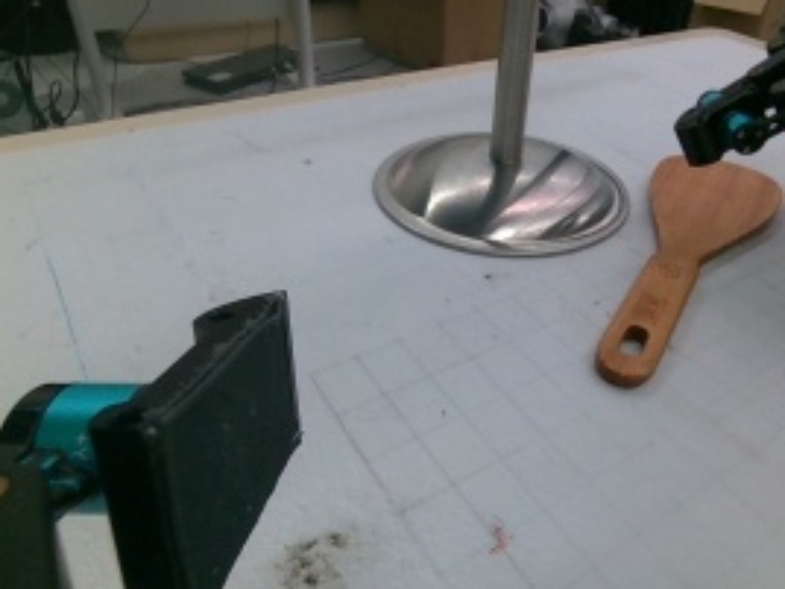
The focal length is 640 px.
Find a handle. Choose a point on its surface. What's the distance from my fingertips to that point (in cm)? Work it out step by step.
Where the fingertips would meet: at (538, 334), depth ≈ 11.2 cm
Handle: at (637, 335), depth ≈ 27.1 cm
Forward = object depth - fingertip depth = 27.1 - 11.2 = 15.9 cm
Right of the fingertips ≈ 5.7 cm
Down from the fingertips ≈ 1.0 cm
Total distance = sqrt(forward^2 + right^2 + down^2) = sqrt(15.9^2 + 5.7^2 + 1.0^2) = 16.9 cm
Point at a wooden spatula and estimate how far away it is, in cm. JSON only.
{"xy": [716, 203], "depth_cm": 36.1}
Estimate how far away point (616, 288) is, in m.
0.303
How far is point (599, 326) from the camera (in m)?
0.280
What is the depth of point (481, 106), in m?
0.475
